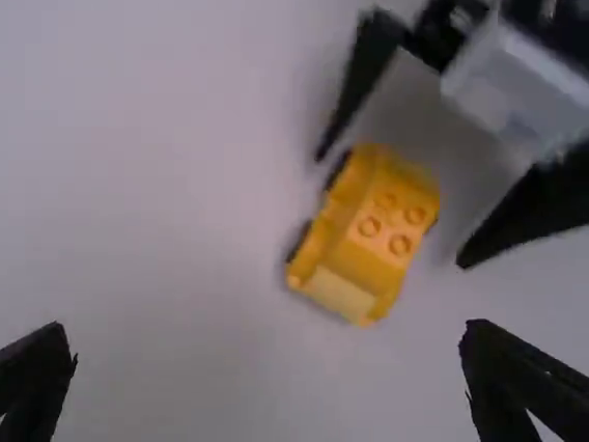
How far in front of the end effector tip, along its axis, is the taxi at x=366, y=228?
11.6 centimetres
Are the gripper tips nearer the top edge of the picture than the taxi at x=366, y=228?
no
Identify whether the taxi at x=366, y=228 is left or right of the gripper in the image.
right
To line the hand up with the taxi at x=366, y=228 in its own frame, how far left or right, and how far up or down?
right: 5.3 centimetres, then down: 3.7 centimetres
